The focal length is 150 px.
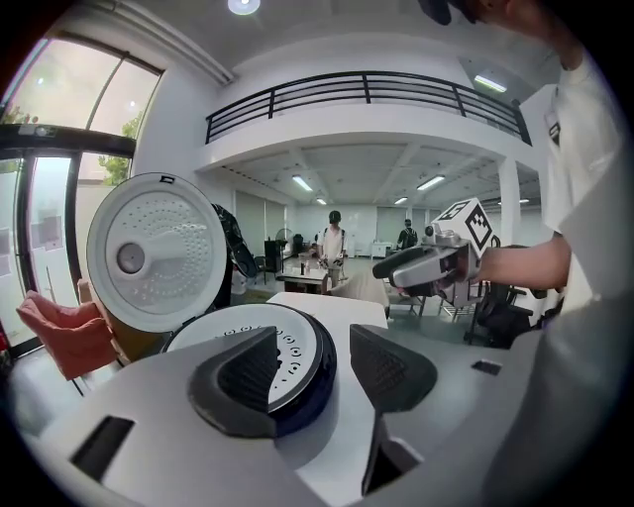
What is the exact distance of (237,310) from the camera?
0.272m

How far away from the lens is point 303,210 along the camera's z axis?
510.4cm

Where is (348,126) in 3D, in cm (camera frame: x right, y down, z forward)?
(44.1, -156.7, 149.0)

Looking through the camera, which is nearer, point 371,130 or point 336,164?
point 371,130

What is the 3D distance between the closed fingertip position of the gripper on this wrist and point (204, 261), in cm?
29.2

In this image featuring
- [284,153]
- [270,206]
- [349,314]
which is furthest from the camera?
[270,206]

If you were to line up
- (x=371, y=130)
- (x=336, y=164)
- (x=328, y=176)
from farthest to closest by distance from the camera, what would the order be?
(x=328, y=176) > (x=336, y=164) > (x=371, y=130)

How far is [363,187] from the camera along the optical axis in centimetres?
422.9

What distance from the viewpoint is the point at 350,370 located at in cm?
34.0

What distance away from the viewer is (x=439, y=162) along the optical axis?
84.47 inches

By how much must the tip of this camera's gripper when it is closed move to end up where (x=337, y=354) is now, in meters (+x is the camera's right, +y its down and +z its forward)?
(0.069, 0.259, 0.297)

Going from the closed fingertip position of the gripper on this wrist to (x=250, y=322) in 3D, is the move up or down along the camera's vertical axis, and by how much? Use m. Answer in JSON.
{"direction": "down", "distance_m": 0.087}

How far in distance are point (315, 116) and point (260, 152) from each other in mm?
998

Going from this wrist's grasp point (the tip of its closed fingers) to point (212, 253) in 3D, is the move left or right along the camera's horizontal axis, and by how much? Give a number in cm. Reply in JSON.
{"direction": "left", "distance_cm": 23.1}

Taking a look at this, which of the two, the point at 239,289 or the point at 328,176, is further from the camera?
the point at 328,176

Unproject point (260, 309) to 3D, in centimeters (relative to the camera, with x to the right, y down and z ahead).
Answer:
(-10.7, 11.5, 28.5)

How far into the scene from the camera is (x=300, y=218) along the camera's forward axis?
5166mm

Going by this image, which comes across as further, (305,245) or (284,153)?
(305,245)

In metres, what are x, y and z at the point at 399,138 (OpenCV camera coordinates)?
(1.116, -1.475, 1.472)

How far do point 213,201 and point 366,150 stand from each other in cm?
315.1

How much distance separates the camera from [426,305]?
7.051ft

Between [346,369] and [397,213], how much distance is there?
5018 mm

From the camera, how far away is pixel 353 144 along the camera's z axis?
2.071m

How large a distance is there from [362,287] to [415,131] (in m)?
1.958

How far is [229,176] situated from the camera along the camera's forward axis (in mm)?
3056

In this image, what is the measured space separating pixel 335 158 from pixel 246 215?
106.04 inches

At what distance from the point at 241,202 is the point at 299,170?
172.3 cm
